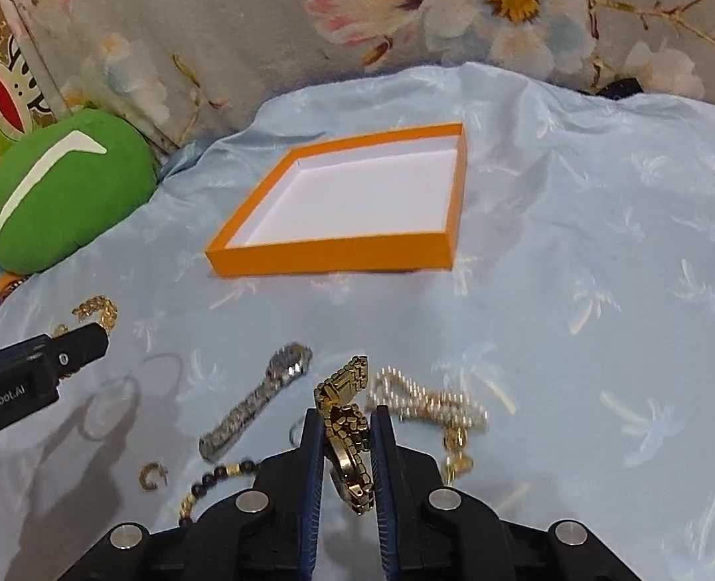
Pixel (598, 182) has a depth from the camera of 33.2 centimeters.
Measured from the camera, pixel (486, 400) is 19.7 centimeters away.
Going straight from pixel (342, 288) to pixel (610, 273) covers 19.1 centimeters.
